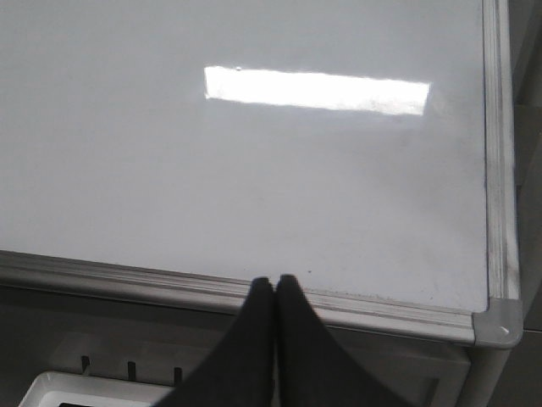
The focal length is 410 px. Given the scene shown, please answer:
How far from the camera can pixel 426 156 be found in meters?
0.297

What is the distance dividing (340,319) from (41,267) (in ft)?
0.640

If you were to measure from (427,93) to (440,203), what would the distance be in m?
0.084

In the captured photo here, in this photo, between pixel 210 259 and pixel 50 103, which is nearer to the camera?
pixel 210 259

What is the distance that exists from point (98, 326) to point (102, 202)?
9.9 cm

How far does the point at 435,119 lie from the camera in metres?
0.304

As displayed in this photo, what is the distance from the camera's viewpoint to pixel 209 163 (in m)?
0.295

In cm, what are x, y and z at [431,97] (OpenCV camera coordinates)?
(11.6, -7.2, 30.9)

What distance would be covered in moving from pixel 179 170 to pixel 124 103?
2.64 inches

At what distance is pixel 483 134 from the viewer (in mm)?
299

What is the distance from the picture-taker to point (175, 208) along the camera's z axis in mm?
286

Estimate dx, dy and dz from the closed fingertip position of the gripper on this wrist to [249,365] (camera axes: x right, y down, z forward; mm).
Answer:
(-5, -2, -45)

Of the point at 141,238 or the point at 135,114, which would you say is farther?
the point at 135,114

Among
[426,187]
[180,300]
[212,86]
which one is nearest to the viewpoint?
[180,300]

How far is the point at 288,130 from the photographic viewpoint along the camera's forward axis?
0.994ft

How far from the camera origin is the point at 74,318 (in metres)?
0.308

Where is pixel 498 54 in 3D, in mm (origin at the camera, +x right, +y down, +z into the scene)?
(169, -106, 316)

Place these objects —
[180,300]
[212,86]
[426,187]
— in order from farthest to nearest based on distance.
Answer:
[212,86], [426,187], [180,300]

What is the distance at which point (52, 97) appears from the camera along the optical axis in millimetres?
307

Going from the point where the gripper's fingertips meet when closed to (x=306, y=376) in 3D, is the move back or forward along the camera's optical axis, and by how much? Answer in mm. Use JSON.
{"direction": "back", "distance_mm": 49}

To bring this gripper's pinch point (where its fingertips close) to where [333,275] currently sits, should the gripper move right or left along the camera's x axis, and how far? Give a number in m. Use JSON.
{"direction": "right", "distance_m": 0.038}

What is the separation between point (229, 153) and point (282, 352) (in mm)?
226

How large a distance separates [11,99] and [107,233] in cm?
12.7

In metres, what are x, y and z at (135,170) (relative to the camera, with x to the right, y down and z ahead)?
(-0.098, -0.017, 0.293)

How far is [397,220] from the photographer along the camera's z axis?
0.931 feet

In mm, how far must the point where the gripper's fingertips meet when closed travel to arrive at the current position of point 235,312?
156
